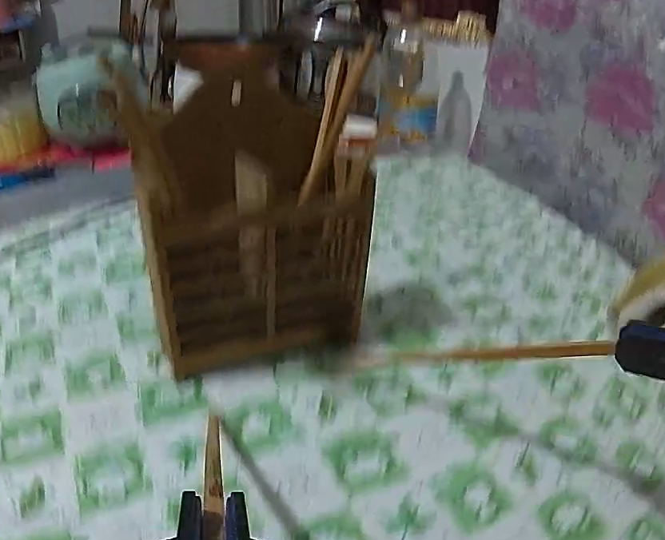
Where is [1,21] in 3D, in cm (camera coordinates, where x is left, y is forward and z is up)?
(121.1, 149.7, 112.2)

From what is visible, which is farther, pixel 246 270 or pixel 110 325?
pixel 110 325

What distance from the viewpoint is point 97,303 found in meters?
0.389

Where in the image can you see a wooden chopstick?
(211,471)

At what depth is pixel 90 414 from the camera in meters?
0.273

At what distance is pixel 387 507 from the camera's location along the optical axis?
242 mm

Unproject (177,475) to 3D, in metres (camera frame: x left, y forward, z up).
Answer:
(0.084, 0.243, -0.112)

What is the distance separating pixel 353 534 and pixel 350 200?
0.198 metres

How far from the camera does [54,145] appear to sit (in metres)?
0.887

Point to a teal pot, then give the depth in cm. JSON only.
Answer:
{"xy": [75, 96], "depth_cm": 77.2}

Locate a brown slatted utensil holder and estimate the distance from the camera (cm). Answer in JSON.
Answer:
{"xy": [259, 240], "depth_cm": 29.7}

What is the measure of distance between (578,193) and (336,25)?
0.586 m

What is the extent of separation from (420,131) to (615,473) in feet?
2.348

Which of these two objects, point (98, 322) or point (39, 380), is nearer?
point (39, 380)

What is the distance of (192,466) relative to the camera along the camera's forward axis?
9.83 inches

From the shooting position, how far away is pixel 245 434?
0.911ft

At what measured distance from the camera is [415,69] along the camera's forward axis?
2.799 feet

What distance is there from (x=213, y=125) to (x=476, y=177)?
0.579 meters

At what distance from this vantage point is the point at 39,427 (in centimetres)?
25.6

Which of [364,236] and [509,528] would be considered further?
[364,236]
